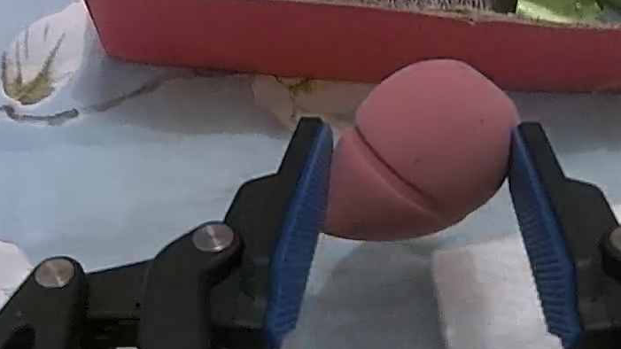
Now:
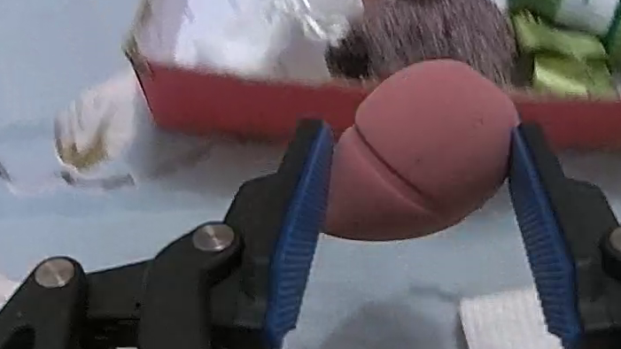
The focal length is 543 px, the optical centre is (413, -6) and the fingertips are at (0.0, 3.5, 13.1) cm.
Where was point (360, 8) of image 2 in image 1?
out of view
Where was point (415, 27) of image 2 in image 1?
out of view
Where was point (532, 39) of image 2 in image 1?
out of view
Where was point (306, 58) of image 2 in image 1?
out of view
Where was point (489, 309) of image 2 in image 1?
[463, 261]
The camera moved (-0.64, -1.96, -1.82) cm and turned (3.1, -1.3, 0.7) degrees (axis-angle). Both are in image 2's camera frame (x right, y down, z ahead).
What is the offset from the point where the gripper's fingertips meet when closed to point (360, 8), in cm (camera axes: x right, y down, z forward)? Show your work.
Same point in image 1: out of view, so can't triangulate
Depth ≈ 21.6 cm
Right of the camera = (x - centre x) × depth / focal length = (360 - 413) × 21.6 / 543 = -2.1 cm
Down from the camera = (y - centre y) × depth / focal length = (8 - (-6)) × 21.6 / 543 = 0.6 cm
From the fingertips = (right, down, depth) - fingertips = (-2.1, 0.6, 21.6) - (0.0, 3.5, 13.1) = (-2.1, -2.9, 8.5) cm
Between the fingers? no
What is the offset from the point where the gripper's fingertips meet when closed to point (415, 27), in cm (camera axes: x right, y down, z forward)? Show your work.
Same point in image 1: out of view, so can't triangulate
Depth ≈ 21.4 cm
Right of the camera = (x - centre x) × depth / focal length = (415 - 413) × 21.4 / 543 = 0.1 cm
Down from the camera = (y - centre y) × depth / focal length = (27 - (-6)) × 21.4 / 543 = 1.3 cm
From the fingertips = (right, down, depth) - fingertips = (0.1, 1.3, 21.4) - (0.0, 3.5, 13.1) = (0.1, -2.2, 8.3) cm
Between the fingers? no
